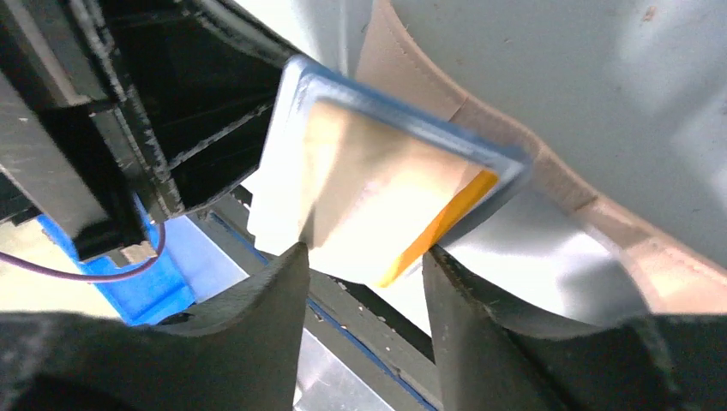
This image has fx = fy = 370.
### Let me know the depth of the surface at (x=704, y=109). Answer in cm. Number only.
8.7

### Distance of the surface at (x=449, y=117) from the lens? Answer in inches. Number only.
5.2

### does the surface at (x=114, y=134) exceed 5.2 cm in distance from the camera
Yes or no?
yes

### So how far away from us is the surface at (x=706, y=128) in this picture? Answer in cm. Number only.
8.9

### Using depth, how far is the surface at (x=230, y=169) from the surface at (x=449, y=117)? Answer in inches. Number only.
3.1

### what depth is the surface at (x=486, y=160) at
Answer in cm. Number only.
10.9

